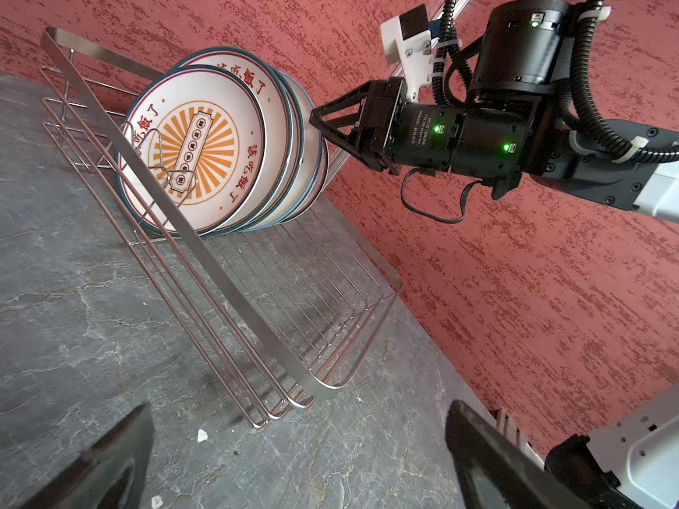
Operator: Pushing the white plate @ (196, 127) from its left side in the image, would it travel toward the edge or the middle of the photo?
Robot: The middle.
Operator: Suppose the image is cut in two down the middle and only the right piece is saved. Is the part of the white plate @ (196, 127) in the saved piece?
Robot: No.
